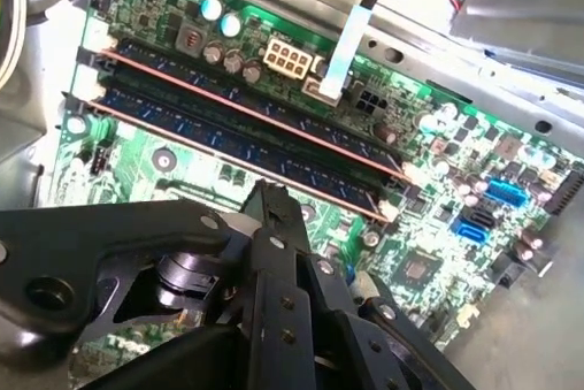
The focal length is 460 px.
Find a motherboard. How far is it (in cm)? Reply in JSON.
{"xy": [428, 197], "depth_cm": 23.0}
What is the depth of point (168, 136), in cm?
18.3
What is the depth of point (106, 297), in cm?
9.1
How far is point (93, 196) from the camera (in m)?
0.230
